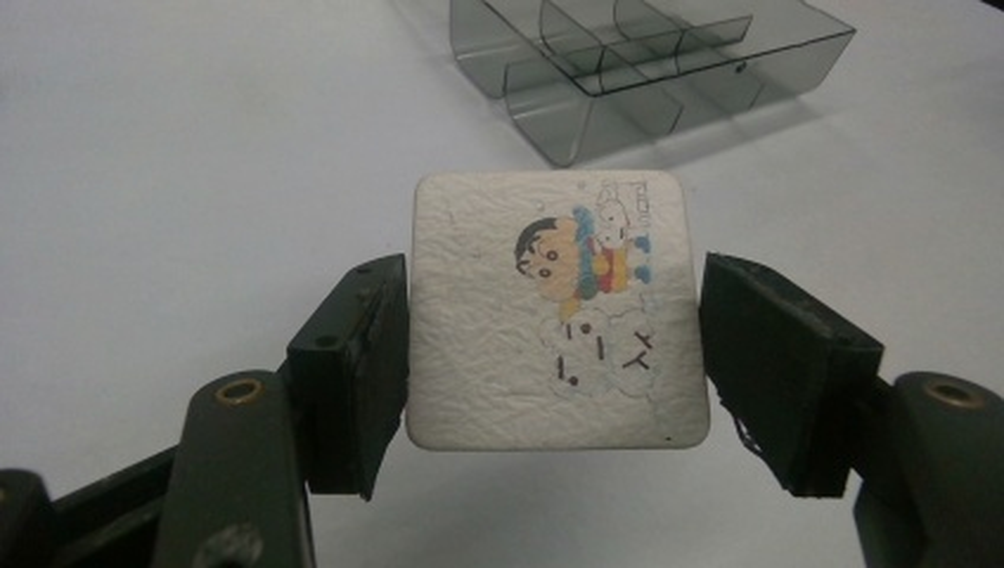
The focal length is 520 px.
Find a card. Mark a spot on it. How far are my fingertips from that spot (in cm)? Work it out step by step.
Where the fingertips would meet: at (548, 293), depth ≈ 11.2 cm
Card: at (555, 330), depth ≈ 8.9 cm
Forward = object depth - fingertip depth = 8.9 - 11.2 = -2.3 cm
Right of the fingertips ≈ -0.1 cm
Down from the fingertips ≈ 0.6 cm
Straight-line distance = √(forward² + right² + down²) = √((-2.3)² + (-0.1)² + 0.6²) = 2.4 cm
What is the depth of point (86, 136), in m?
0.224
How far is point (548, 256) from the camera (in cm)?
9.3
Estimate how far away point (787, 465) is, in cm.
7.2
